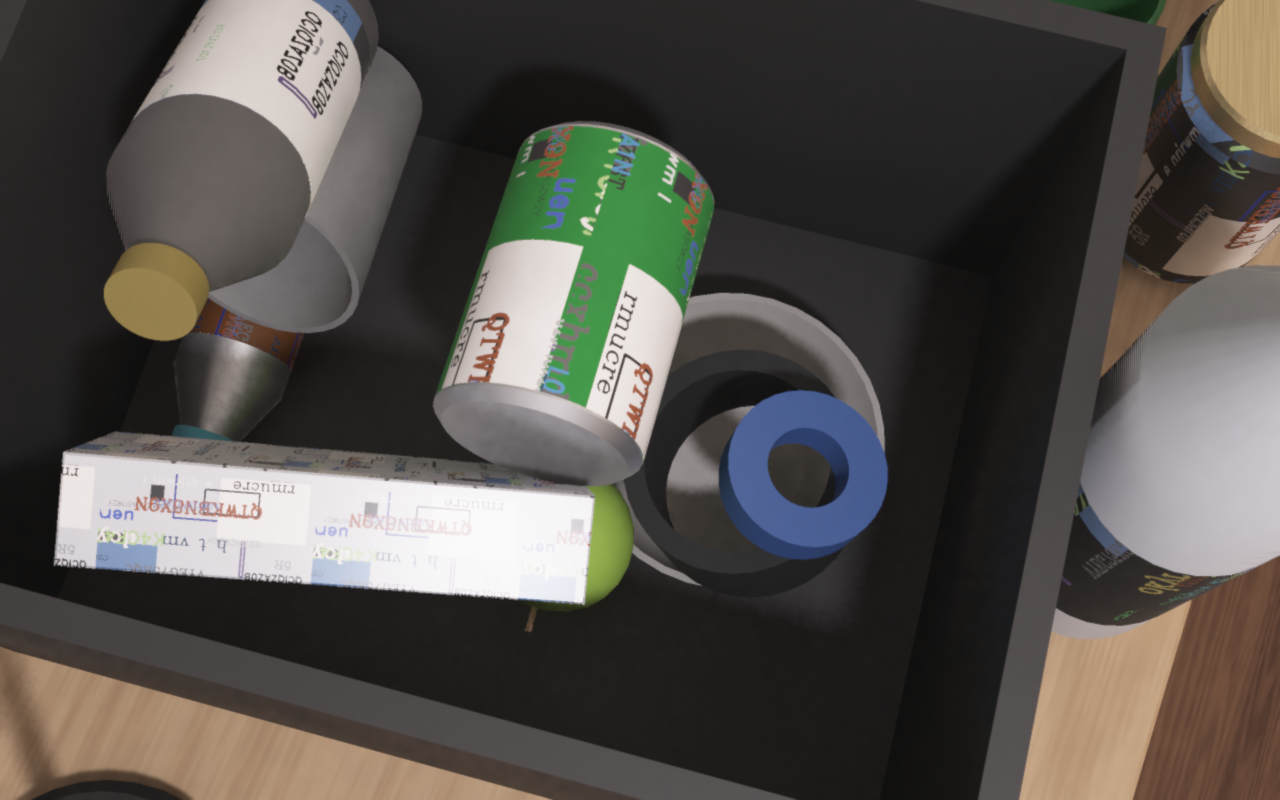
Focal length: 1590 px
Prompt: For the spot at x=730, y=297 and the box seen at x=321, y=518, which is farther from the camera?
Response: The spot at x=730, y=297

Prompt: If I drew a straight line from the box seen at x=321, y=518 to the spot at x=730, y=297, how long would it be?
Response: About 25.4 cm

Prompt: Looking at this photo, what's the depth of the can seen at x=577, y=305?
Response: About 51.9 cm

Prompt: Who is nearer to the camera, the spot at x=880, y=669 or the bottle seen at x=230, y=152?
Response: The bottle seen at x=230, y=152

Prompt: Need depth of the spot at x=477, y=393 from the camera.
Response: About 51.4 cm

Prompt: Compute the depth of the spot at x=322, y=209 in camera coordinates.
Response: About 62.7 cm

Prompt: Taking the spot at x=326, y=211 as the closer one, how much farther is the spot at x=735, y=215?
Response: About 14.1 cm

Prompt: What depth does the camera see the spot at x=1020, y=270 at?
Response: About 67.3 cm

